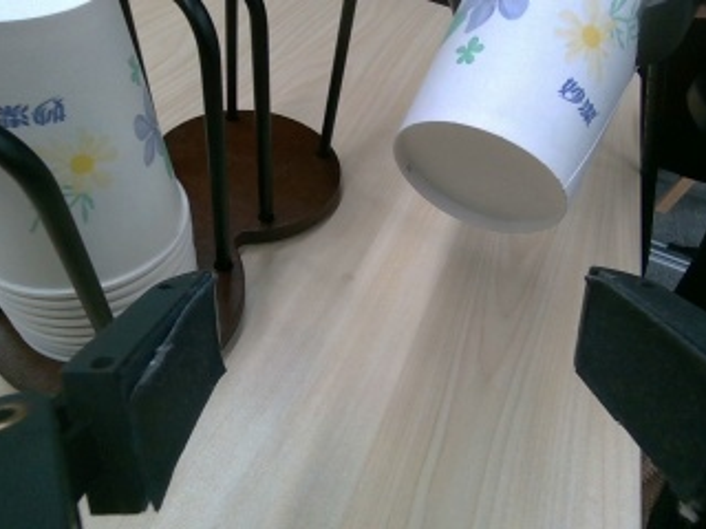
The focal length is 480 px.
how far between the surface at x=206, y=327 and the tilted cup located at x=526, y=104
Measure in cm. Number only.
9.3

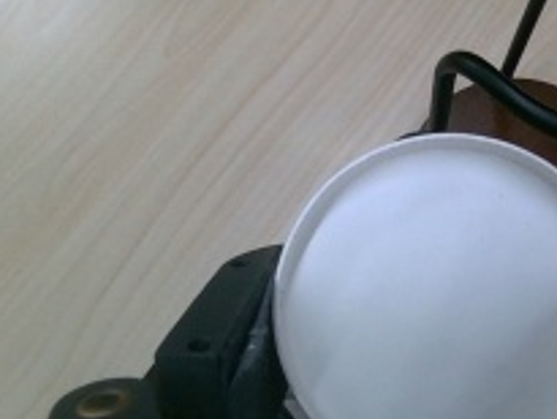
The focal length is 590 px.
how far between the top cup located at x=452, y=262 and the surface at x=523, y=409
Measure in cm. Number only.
2.2

